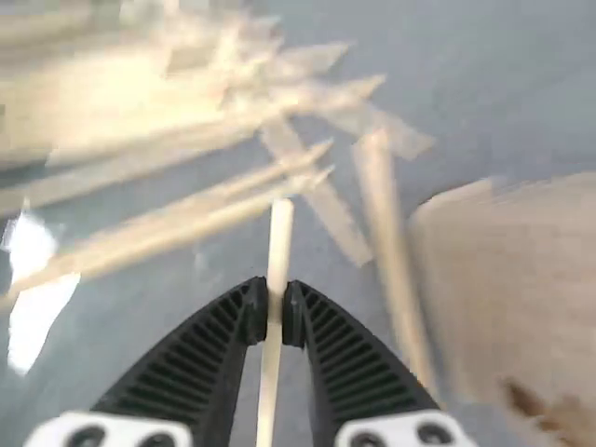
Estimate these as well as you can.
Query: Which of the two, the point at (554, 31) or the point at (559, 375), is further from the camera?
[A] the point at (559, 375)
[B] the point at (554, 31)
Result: B
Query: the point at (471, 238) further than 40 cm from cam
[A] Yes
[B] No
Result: B
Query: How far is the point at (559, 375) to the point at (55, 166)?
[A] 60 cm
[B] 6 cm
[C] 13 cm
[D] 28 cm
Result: D
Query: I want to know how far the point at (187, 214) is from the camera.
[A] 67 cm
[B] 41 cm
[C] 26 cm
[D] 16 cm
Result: C
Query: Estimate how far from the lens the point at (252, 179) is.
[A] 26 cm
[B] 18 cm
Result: A
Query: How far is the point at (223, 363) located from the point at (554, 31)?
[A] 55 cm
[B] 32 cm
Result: B
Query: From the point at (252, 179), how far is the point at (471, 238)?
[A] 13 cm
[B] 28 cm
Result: A
